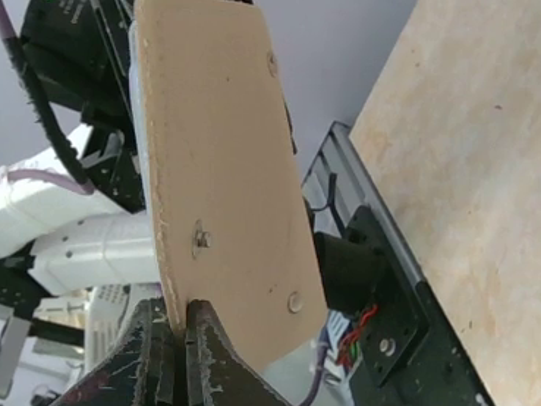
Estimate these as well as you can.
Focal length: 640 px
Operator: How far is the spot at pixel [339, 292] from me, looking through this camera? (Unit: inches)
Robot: About 21.5 in
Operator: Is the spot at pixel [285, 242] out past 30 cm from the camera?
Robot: Nope
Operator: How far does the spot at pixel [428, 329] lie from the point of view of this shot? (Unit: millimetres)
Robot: About 479 mm
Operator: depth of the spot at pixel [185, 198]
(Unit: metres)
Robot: About 0.154 m
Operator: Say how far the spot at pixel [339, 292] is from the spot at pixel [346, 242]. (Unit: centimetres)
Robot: About 4.4 cm
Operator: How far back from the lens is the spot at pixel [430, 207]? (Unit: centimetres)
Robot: About 54.0 cm
